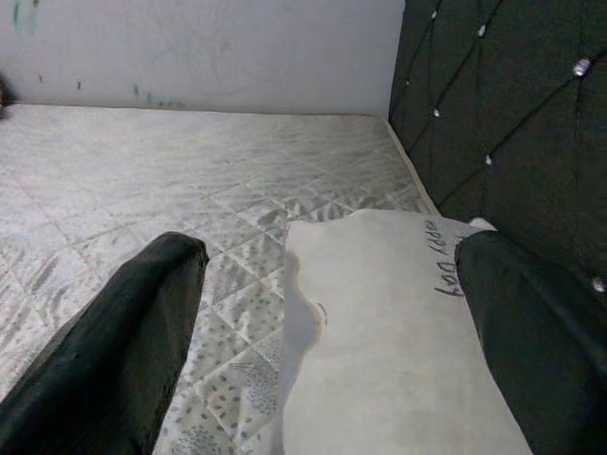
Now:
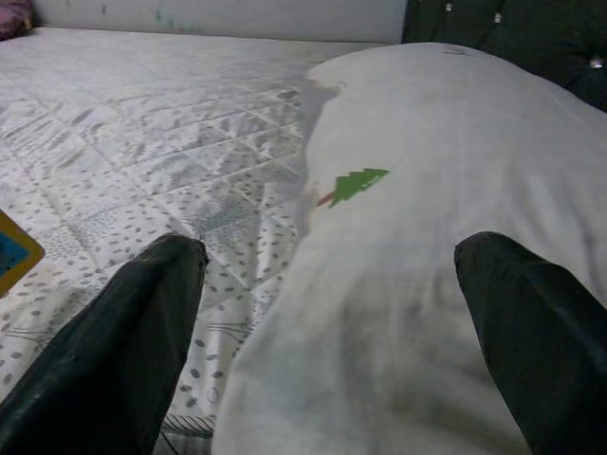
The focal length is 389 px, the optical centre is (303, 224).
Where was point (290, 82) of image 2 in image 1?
[272, 192]
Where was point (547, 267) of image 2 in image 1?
on the gripper
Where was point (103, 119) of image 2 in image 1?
[68, 279]
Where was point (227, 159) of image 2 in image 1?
[201, 353]
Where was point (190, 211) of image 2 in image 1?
out of view
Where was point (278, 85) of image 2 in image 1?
[259, 199]
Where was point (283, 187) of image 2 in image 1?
[261, 396]
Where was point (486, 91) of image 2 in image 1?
[484, 426]
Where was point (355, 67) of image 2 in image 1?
[336, 283]
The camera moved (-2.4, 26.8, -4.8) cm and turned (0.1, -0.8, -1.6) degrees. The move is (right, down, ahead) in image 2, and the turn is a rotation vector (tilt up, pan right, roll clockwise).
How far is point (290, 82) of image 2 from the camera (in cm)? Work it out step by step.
Match in image 1: (272, 192)
Lens distortion: small
Without the rotation = (272, 192) rotated by (-0.1, 0.8, 1.6) degrees = (278, 192)
Parallax in y = 192 - 82 = 110 px
Pixels from centre = 192 - 224 = -32 px
Depth = (focal length · move down - pixels from centre · move ahead) / parallax = (389 · 26.8 - (-32) · (-4.8)) / 110 = (10425.2 - 153.6) / 110 = 10271.6 / 110 = 93.4 cm
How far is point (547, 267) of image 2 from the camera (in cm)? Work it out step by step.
Match in image 1: it moves with the camera, so can't triangulate
Depth ≈ 7.5 cm
